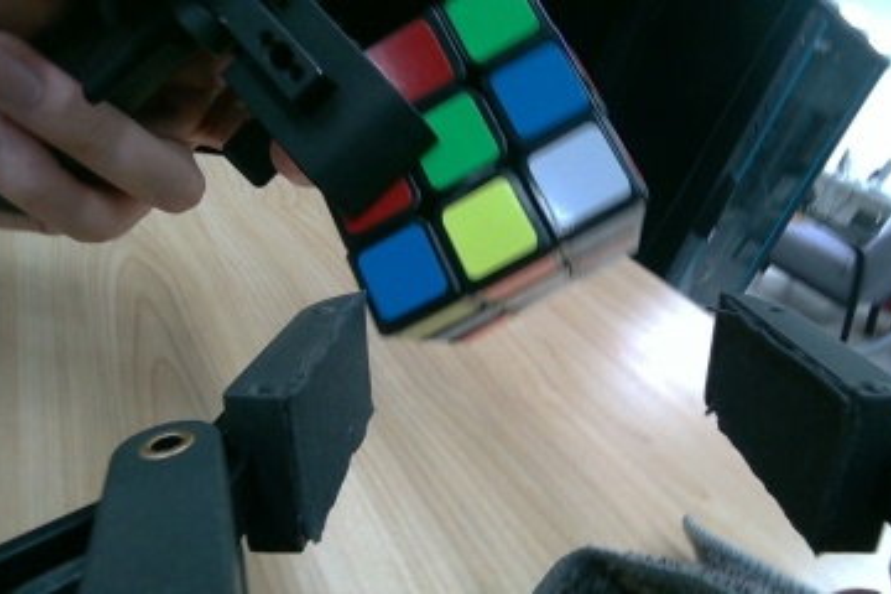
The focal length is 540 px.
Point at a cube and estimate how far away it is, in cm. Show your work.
Position in the image: (493, 159)
Endpoints: (341, 232), (595, 97)
Apparent size = sqrt((595 - 341)^2 + (232 - 97)^2) = 288 px
True size ≈ 5.4 cm
Distance = focal length * true size / apparent size = 540 * 5.4 / 288 = 10.1 cm
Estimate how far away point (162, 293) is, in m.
0.27
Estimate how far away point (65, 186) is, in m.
0.15
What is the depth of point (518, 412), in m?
0.29
